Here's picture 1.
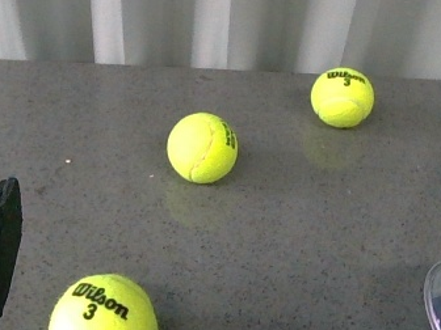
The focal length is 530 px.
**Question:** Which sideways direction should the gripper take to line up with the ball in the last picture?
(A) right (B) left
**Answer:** B

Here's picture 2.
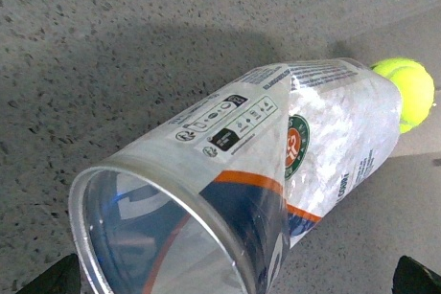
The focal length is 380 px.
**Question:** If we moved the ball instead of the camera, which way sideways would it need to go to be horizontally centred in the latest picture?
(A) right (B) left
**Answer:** B

